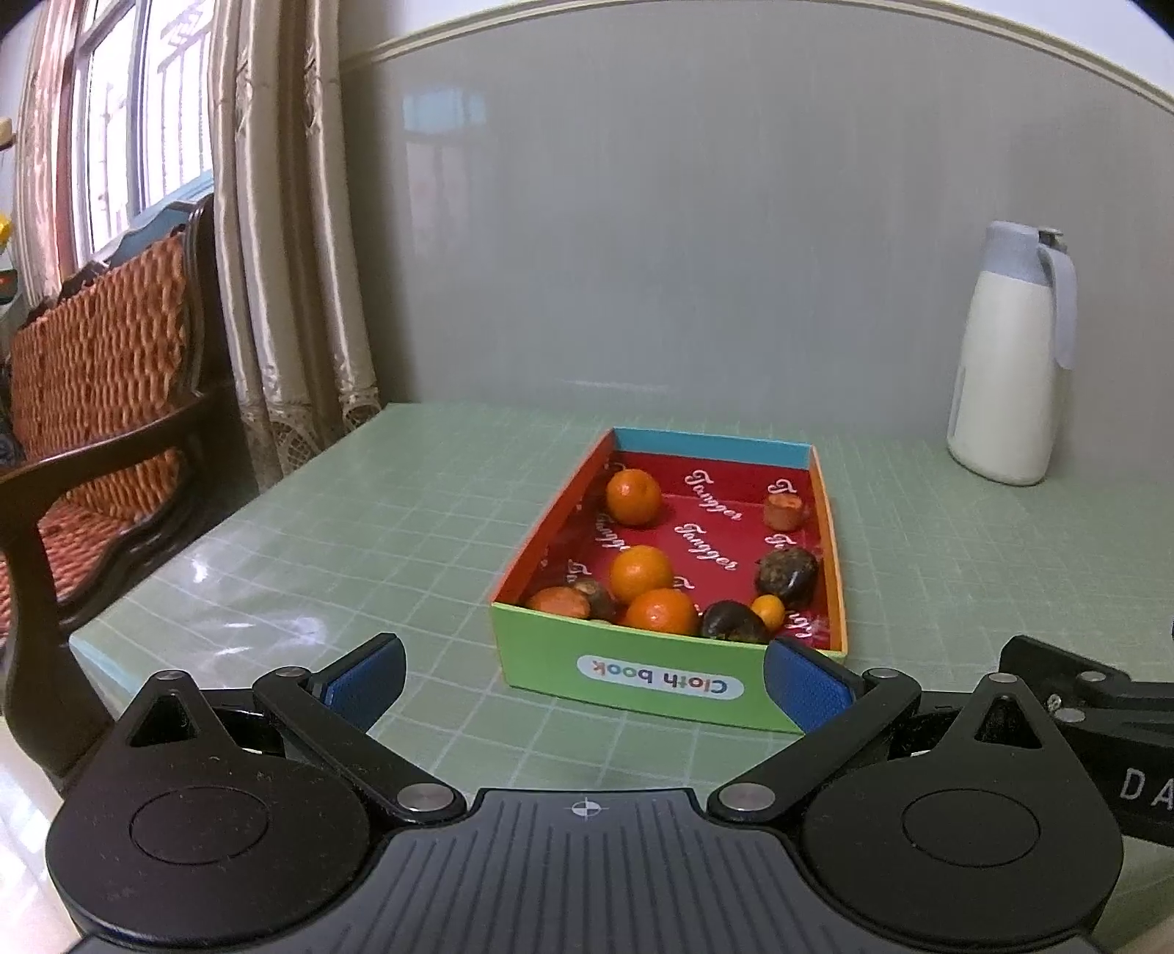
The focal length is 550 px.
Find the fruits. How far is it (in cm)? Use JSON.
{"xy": [639, 572], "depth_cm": 30.3}
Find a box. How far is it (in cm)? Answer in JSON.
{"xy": [671, 663], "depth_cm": 22.6}
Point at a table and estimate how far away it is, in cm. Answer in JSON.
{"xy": [366, 558], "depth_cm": 37.4}
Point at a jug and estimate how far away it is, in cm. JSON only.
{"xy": [1010, 366], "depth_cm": 38.5}
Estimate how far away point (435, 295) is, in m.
0.667
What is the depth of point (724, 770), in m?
0.216
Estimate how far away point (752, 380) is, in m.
0.593
